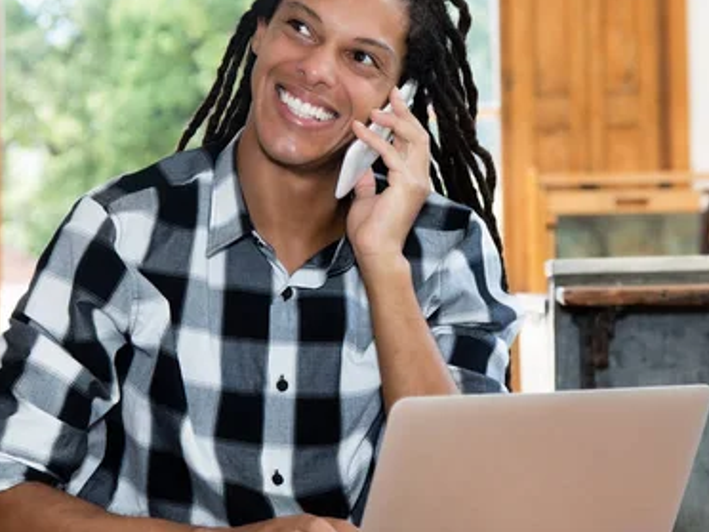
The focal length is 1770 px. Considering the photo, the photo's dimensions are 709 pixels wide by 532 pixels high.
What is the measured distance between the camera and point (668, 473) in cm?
138

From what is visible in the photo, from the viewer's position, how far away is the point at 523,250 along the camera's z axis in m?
6.08

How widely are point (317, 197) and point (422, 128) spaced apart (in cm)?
15

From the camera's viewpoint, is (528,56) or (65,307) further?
(528,56)

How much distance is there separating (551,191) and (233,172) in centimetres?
391

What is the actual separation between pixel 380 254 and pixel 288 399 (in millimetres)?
181

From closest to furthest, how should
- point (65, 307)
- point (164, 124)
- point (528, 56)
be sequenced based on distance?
point (65, 307) < point (528, 56) < point (164, 124)

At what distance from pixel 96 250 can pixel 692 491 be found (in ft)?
5.89

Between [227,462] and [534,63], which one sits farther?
[534,63]

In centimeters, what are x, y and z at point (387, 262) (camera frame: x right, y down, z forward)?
(4, 0, 187)

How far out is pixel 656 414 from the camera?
4.37 ft

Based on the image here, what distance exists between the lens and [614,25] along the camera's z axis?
6224mm

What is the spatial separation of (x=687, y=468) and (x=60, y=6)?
1232 centimetres

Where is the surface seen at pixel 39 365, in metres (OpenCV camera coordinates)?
(-0.31, 0.10, 1.71)

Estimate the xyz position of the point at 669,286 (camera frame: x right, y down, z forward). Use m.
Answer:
(0.58, 0.04, 3.23)

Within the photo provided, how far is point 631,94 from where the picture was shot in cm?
622

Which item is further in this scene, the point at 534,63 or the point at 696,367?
the point at 534,63

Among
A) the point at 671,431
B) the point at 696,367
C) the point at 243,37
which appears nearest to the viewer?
the point at 671,431

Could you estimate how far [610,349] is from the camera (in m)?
3.24

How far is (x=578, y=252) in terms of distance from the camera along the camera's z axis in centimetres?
503

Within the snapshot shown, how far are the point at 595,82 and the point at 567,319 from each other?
10.2 ft

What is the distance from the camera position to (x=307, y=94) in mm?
1915

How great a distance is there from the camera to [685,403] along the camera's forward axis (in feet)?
4.39
